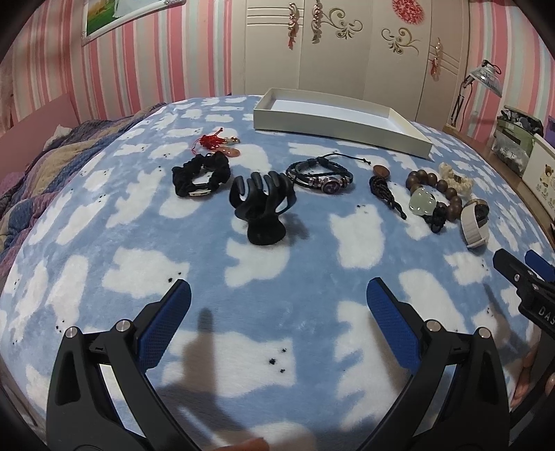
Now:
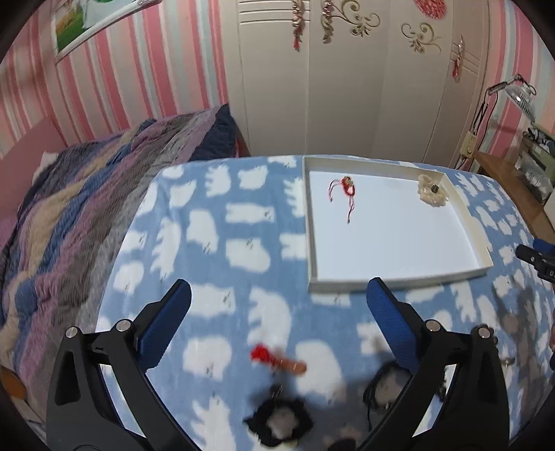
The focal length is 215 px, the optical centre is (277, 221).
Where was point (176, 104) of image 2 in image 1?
[185, 93]
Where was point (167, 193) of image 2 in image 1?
[173, 106]
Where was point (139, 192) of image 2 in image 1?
hidden
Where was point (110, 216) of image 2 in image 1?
hidden
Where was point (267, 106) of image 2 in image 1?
[263, 94]
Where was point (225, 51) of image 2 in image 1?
[233, 46]
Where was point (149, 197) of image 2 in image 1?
[160, 109]
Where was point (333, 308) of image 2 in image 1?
[272, 136]
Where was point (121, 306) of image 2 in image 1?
[120, 143]
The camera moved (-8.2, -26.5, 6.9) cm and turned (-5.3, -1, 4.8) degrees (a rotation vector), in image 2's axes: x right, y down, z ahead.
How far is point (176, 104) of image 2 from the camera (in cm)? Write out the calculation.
Match in image 1: (185, 93)
Lens distortion: too large to triangulate
Estimated depth ≈ 141.2 cm
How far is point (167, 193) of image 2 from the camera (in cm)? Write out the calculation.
Match in image 1: (173, 106)
Lens distortion: too large to triangulate
Estimated depth ≈ 36.5 cm
